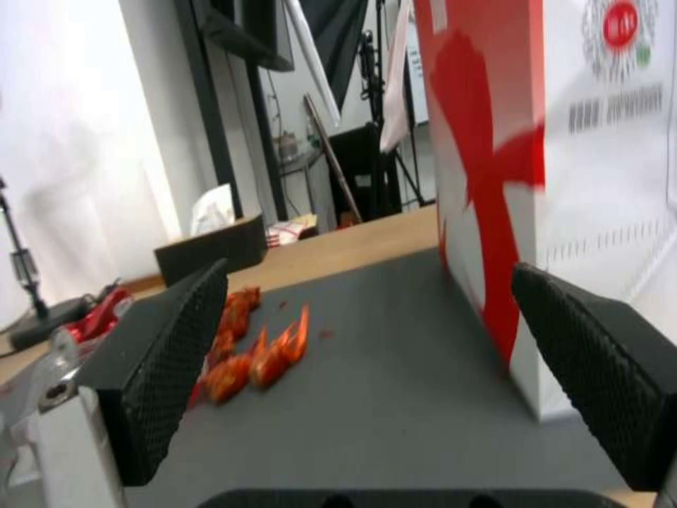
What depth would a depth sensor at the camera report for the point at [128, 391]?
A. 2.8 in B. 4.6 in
A
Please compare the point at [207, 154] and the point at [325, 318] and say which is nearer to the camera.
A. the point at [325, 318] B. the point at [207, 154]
A
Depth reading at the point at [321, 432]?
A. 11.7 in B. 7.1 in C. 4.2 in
A
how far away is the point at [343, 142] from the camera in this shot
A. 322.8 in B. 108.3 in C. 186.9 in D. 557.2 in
B
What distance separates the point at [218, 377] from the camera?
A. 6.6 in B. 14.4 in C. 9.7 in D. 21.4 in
B
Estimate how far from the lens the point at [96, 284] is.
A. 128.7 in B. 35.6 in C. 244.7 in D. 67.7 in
B
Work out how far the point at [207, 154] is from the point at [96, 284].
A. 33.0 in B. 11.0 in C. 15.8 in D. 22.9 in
C
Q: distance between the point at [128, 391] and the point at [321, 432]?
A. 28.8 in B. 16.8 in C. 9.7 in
C
